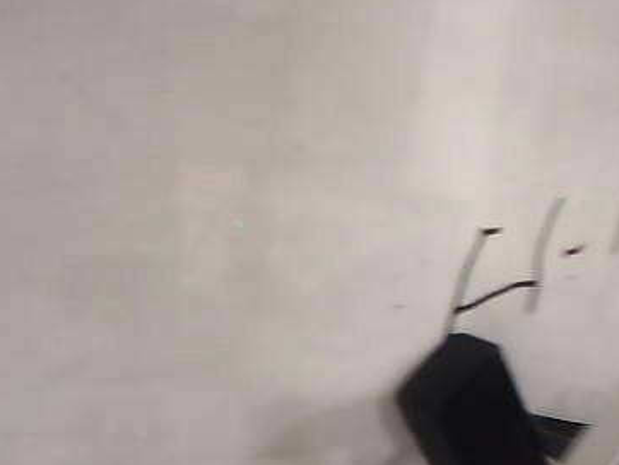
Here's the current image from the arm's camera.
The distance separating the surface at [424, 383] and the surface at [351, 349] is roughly 4 centimetres.
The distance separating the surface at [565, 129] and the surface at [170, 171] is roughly 18 centimetres.
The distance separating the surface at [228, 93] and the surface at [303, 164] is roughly 4 centimetres.
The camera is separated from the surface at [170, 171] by 29 centimetres.
